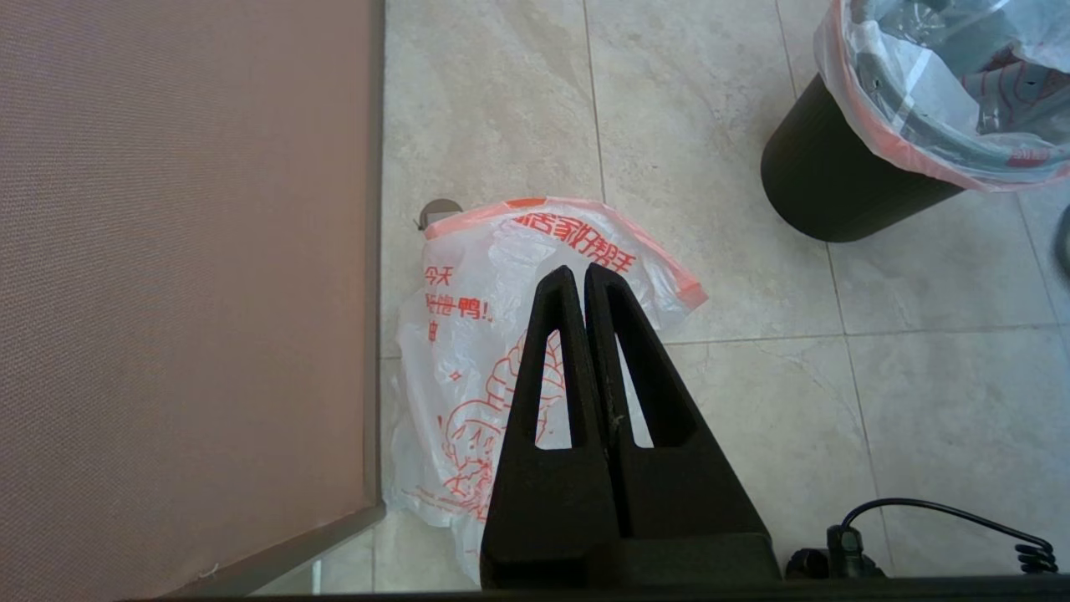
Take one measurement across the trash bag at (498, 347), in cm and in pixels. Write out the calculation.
True span ≈ 39.7 cm
Edges: (385, 488), (611, 208)
Span in pixels = √((611 - 385)² + (488 - 208)²) = 360 px
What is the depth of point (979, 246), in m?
0.760
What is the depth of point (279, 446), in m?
0.411
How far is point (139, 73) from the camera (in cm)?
29.6
